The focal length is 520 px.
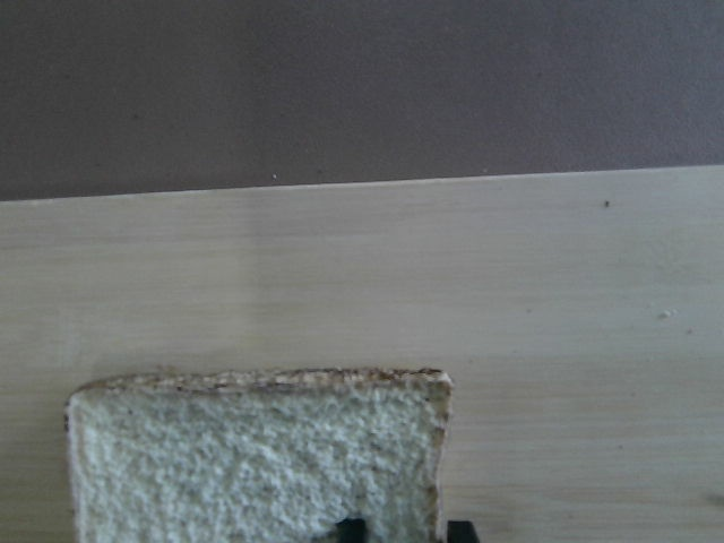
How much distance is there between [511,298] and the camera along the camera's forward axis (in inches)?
6.26

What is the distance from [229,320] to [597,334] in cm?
11.3

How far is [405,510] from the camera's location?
14.9 centimetres

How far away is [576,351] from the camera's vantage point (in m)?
0.157

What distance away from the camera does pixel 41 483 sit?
16.5 centimetres

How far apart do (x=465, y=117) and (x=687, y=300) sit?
0.089 meters

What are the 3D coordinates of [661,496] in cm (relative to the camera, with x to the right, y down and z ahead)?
(8.9, 6.7, 15.5)

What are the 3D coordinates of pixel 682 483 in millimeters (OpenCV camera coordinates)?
(95, 64, 155)

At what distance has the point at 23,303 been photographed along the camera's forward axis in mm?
167

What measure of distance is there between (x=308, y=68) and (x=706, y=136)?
0.133m

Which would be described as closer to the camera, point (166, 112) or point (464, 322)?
point (464, 322)

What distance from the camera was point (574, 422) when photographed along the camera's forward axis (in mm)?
157

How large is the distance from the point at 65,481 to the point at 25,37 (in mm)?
153

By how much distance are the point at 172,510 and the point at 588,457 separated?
124 millimetres

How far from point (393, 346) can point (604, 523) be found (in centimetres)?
8.2

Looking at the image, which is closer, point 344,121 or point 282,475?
point 282,475

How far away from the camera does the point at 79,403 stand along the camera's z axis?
0.157 m

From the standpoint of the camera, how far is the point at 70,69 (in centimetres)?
18.3

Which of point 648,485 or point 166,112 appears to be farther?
point 166,112

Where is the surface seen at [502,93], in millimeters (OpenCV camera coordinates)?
(46, -59, 174)

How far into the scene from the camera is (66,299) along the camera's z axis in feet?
0.546
